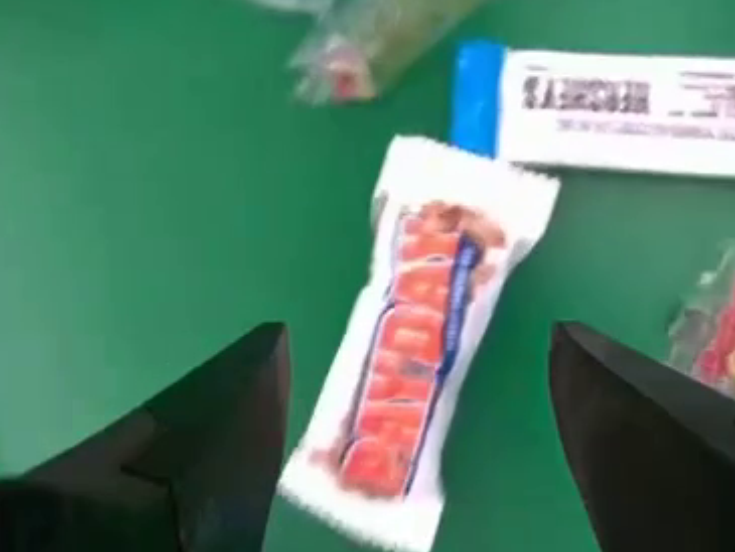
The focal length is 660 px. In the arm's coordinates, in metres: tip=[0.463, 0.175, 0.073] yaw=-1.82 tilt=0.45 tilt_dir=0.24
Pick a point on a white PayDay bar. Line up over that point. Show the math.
White PayDay bar: at (419, 337)
Where the gripper would land: (447, 329)
Error right in the picture ≈ -0.007 m
Error up in the picture ≈ -0.003 m
Picture right, in the arm's axes = (cos(yaw), sin(yaw)) = (cos(-1.82), sin(-1.82)) = (-0.247, -0.969)
Picture up, in the arm's axes = (-sin(yaw), cos(yaw)) = (0.969, -0.247)
Move = error right × picture right + error up × picture up = -0.007 × (-0.247, -0.969) + (-0.003) × (0.969, -0.247) = (-0.001, 0.008) m
Target = tip + move = (0.463, 0.175) + (-0.001, 0.008) = (0.462, 0.183) m
Distance to move = √((-0.001)² + 0.008²) = 0.008 m
Already lined up (within 0.02 m)? 0.008 < 0.02, so yes
